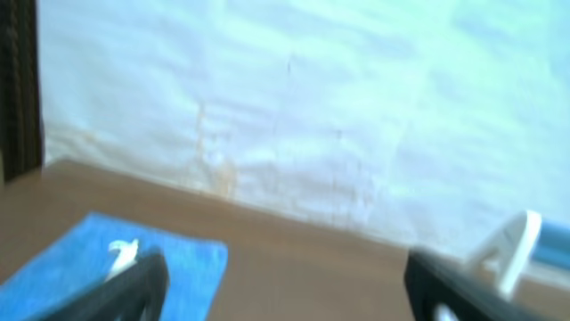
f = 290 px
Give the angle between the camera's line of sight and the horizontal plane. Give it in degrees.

24°

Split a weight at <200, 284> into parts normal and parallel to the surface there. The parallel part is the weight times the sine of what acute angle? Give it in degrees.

1°

